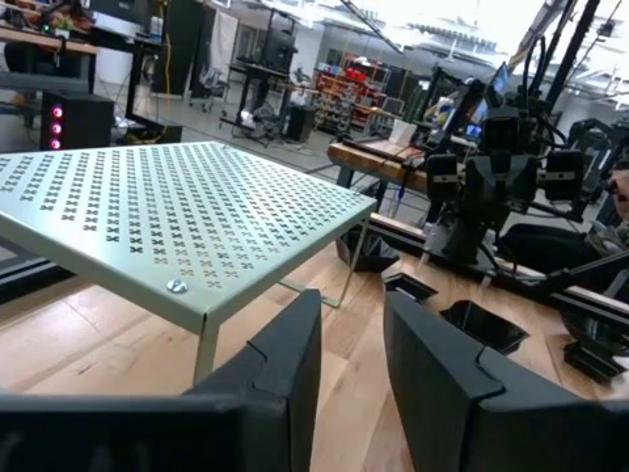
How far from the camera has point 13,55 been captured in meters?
2.521

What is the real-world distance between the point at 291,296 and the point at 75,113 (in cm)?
286.9

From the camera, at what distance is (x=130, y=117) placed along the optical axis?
3418mm

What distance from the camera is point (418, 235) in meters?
0.799

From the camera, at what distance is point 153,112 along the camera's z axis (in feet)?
12.213

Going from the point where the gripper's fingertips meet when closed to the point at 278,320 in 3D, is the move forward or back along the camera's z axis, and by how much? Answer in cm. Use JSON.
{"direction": "back", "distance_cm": 2.4}

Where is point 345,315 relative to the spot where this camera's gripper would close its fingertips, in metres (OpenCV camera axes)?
(0.024, 0.071, 0.380)

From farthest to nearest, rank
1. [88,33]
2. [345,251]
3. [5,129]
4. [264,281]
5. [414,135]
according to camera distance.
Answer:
1. [5,129]
2. [88,33]
3. [414,135]
4. [345,251]
5. [264,281]

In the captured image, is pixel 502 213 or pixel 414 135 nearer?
pixel 502 213

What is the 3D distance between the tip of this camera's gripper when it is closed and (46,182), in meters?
0.243

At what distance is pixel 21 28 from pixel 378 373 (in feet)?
7.918

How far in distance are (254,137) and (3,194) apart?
4163 millimetres

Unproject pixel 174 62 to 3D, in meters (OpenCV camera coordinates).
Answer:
(-1.214, -1.512, 3.712)

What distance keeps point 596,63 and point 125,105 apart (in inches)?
168.97

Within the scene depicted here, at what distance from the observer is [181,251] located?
22.6 centimetres

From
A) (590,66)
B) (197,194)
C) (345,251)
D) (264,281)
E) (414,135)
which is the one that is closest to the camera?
(264,281)

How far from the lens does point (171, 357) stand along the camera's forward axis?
0.348 metres

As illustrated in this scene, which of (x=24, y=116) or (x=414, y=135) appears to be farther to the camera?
(x=24, y=116)

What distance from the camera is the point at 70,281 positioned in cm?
41.1

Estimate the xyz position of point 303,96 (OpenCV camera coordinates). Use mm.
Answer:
(-118, -1501, 4580)

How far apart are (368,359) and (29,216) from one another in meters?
0.314

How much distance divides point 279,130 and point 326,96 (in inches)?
26.32

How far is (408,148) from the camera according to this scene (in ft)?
6.973

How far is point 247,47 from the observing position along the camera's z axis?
176.02 inches

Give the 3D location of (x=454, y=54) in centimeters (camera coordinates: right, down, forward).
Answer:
(143.7, -186.7, 433.7)

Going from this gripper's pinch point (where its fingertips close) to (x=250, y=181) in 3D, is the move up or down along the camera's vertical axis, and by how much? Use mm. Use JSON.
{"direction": "up", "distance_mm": 70}

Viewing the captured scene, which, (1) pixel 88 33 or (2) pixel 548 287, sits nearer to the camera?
(2) pixel 548 287
